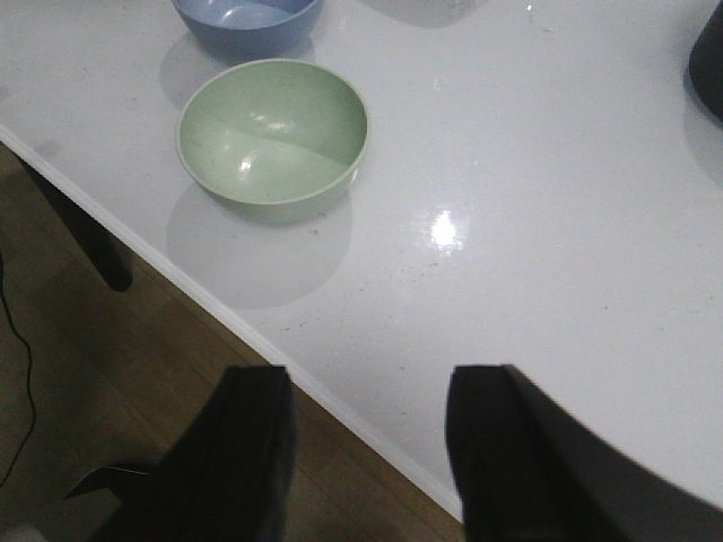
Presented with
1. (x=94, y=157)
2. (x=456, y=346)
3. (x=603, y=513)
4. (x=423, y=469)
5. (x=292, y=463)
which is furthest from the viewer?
(x=94, y=157)

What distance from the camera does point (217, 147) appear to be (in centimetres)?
41.9

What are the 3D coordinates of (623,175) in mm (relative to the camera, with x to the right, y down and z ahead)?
(209, -65, 442)

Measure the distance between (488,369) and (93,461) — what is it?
1.15m

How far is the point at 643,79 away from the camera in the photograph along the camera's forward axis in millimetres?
496

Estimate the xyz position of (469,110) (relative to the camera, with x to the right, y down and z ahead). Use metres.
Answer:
(0.095, -0.126, 0.476)

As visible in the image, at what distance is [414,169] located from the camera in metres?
0.44

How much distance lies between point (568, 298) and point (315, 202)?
18.7 centimetres

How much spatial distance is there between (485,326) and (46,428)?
103.5 centimetres

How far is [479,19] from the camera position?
1.758 ft

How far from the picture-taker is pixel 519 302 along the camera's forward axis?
1.264 feet

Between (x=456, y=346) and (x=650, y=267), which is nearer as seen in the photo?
(x=456, y=346)

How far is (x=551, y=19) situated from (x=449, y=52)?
112 mm

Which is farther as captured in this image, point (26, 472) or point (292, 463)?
point (26, 472)

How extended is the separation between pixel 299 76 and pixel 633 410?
0.32 meters

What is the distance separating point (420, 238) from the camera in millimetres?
410

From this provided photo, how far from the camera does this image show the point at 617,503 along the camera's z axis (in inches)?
2.72

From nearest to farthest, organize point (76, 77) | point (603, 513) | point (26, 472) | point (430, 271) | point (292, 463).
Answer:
point (603, 513) → point (292, 463) → point (430, 271) → point (76, 77) → point (26, 472)

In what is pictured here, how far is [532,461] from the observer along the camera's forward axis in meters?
0.08

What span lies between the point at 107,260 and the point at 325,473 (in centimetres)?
59.6

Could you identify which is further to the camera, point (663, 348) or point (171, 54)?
point (171, 54)

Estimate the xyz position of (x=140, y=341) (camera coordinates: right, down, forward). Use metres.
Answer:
(-0.459, 0.177, 1.181)

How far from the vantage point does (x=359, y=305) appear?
38.3cm
